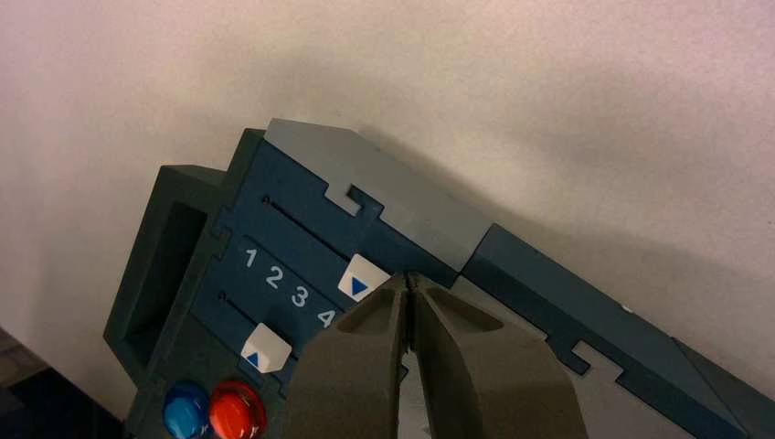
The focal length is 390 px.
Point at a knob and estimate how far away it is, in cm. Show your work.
Pixel: (365, 277)
Edge pixels: (350, 297), (373, 264)
Size in the image = √((373 - 350)² + (297 - 264)²) = 40 px
True size ≈ 1.6 cm
Distance = focal length · true size / size in the image = 390 · 1.6 / 40 = 15.6 cm
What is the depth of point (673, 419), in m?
0.124
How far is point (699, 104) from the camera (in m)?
0.177
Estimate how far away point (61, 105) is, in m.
0.340
